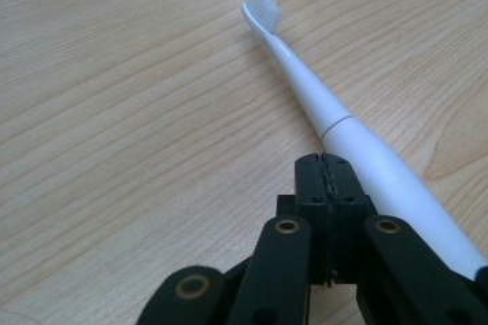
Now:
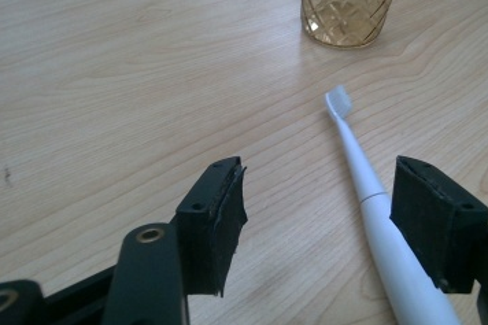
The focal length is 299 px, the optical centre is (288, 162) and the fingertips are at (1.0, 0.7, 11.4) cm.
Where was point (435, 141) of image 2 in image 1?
[439, 49]
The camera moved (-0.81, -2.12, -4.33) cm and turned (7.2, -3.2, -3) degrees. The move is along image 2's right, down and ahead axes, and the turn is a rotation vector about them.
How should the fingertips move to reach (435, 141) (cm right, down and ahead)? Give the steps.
In image 1: (439, 49)
Lens distortion: small
Without the rotation = (439, 49) rotated by (-7.2, 3.2, 3) degrees = (459, 96)
Disparity in y = 96 − 141 = -45 px
Pixels from centre = 96 − 162 = -66 px
Depth = (focal length × move down − pixels from centre × move ahead) / disparity = (299 × (-2.12) − (-66) × (-4.33)) / (-45) = (-633.88 − 285.78) / (-45) = -919.66 / (-45) = 20.4 cm
Right of the camera = (x − centre x) × depth / focal length = (435 − 288) × 20.4 / 299 = 10.0 cm
Down from the camera = (y − centre y) × depth / focal length = (141 − 162) × 20.4 / 299 = -1.4 cm
From the fingertips = (right, down, depth) − fingertips = (10.0, -1.4, 20.4) − (1.0, 0.7, 11.4) = (9.0, -2.1, 9.0) cm
If I closed now, would that point be between the fingertips? no
